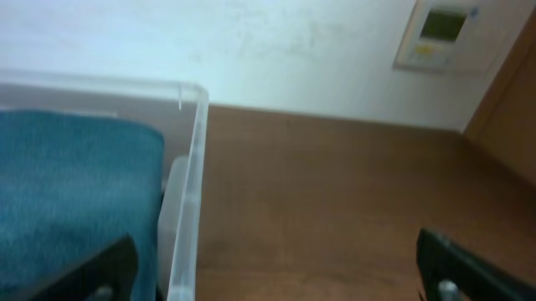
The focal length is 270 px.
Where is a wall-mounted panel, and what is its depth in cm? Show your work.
Position in the image: (437, 34)
Edge pixels: (404, 35), (503, 38)
Apparent size = sqrt((503 - 404)^2 + (38 - 35)^2) = 99 px
Physical size ≈ 20.5 cm
Distance = focal length * physical size / apparent size = 270 * 20.5 / 99 = 55.9 cm
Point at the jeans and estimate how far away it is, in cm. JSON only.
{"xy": [76, 192], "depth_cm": 18.8}
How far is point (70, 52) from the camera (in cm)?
53.9
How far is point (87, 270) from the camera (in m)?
0.07
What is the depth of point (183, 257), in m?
0.13
